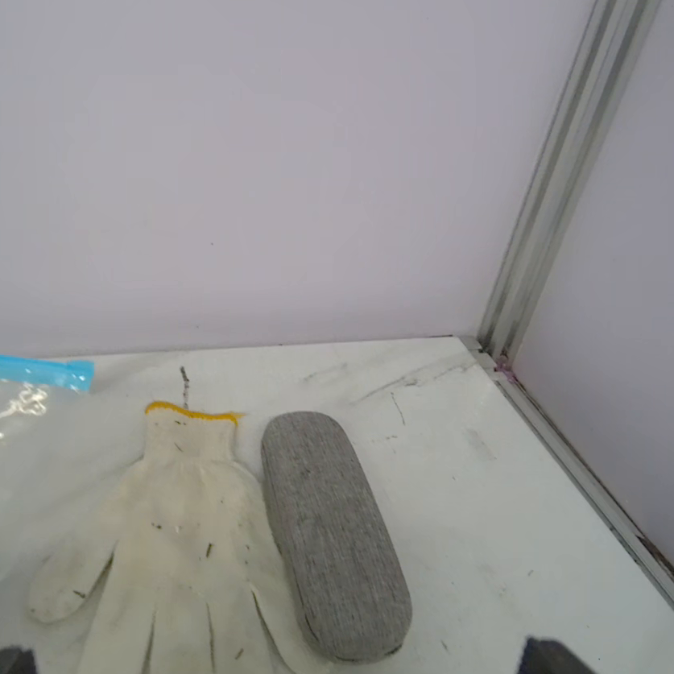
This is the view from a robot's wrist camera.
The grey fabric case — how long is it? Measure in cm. At its longest, the grey fabric case measures roughly 15.5 cm.
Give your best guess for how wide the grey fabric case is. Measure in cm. Edge to edge, the grey fabric case spans 6.1 cm.
